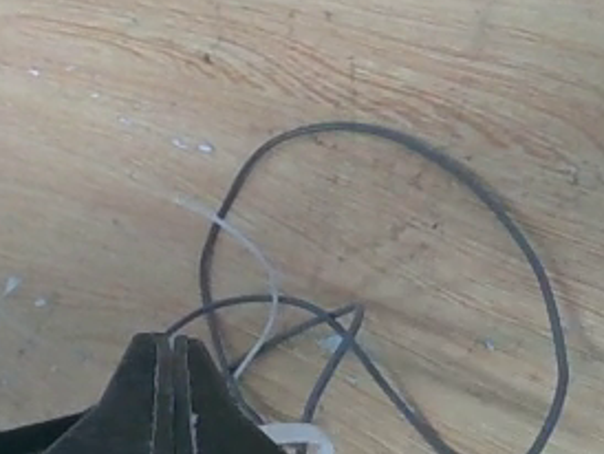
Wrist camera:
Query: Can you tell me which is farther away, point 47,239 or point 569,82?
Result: point 47,239
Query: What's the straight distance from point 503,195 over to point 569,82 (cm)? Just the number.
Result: 4.1
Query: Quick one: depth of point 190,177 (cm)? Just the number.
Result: 36.3
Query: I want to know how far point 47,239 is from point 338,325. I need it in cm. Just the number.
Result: 16.5
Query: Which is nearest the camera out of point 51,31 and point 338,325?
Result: point 338,325
